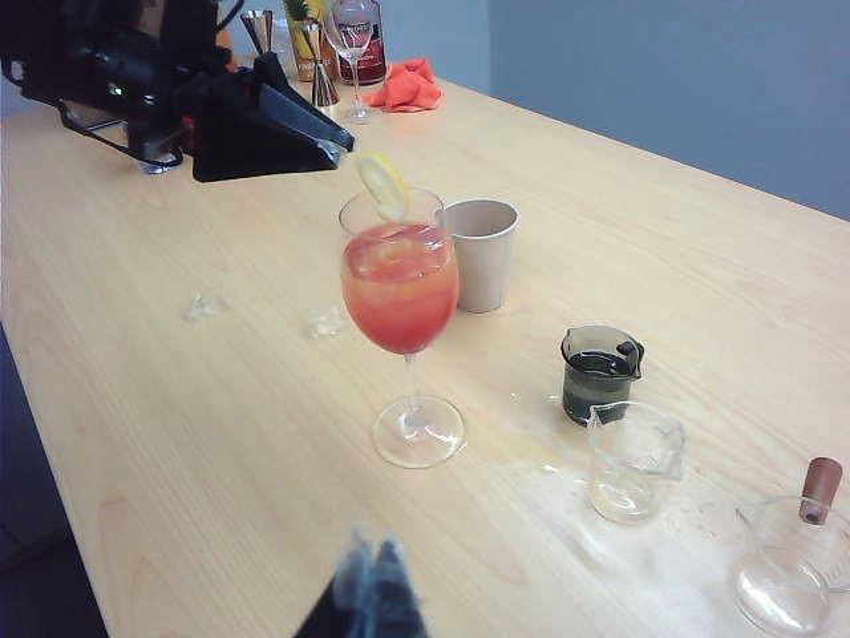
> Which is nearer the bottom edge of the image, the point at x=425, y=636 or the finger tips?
The point at x=425, y=636
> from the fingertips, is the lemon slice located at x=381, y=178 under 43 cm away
Yes
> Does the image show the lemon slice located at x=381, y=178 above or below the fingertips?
Above
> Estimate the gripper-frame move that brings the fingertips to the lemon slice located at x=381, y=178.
Left 3.0 cm; down 4.3 cm; forward 30.8 cm
